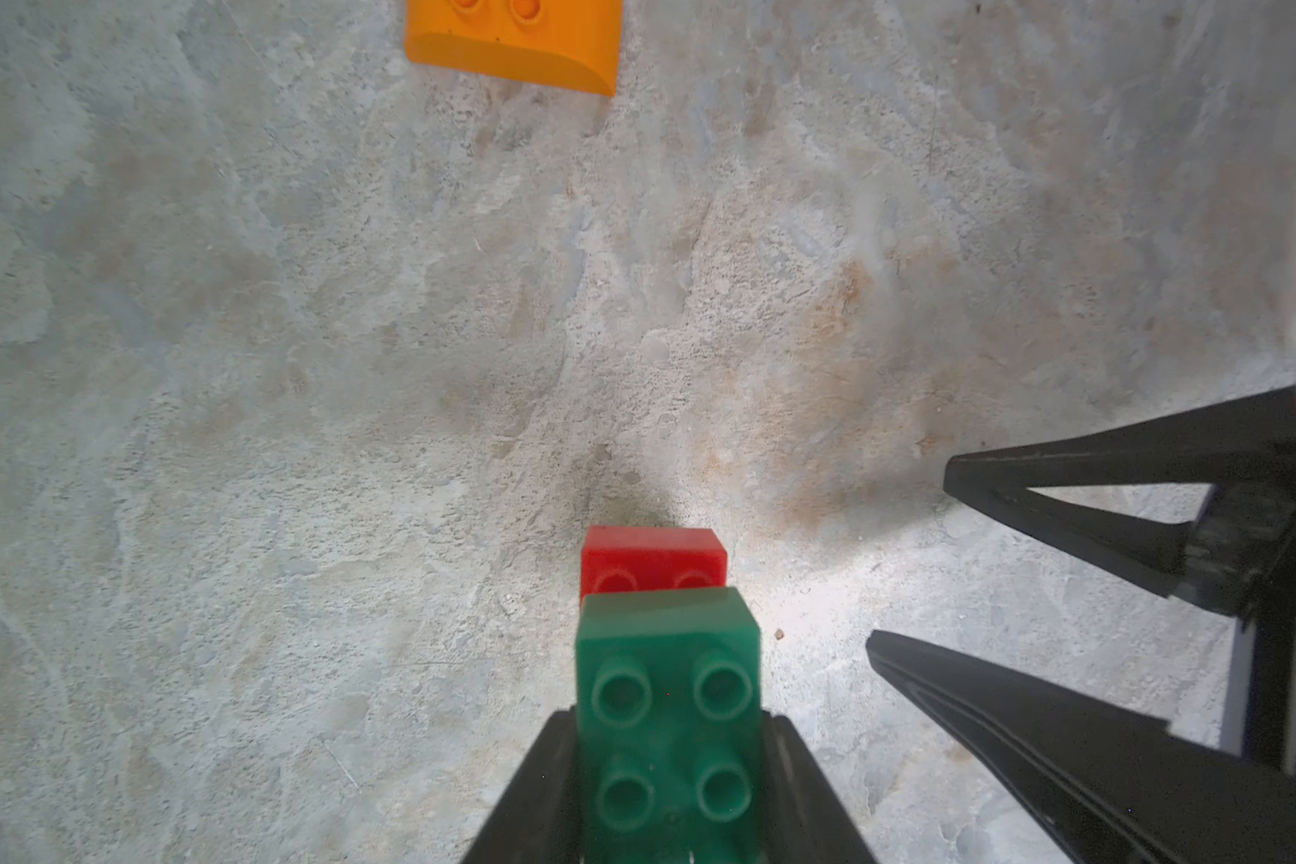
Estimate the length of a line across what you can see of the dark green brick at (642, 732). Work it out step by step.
True size ≈ 2.8 cm
Edges: (578, 733), (760, 731)
Apparent size = √((760 − 578)² + (733 − 731)²) = 182 px
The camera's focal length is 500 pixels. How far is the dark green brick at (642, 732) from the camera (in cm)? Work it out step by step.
Distance = focal length × true size / apparent size = 500 × 2.8 / 182 = 7.7 cm
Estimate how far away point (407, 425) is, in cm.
16.4
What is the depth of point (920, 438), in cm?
18.0
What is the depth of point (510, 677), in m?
0.184
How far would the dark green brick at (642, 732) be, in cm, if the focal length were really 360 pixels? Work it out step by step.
Distance = focal length × true size / apparent size = 360 × 2.8 / 182 = 5.5 cm
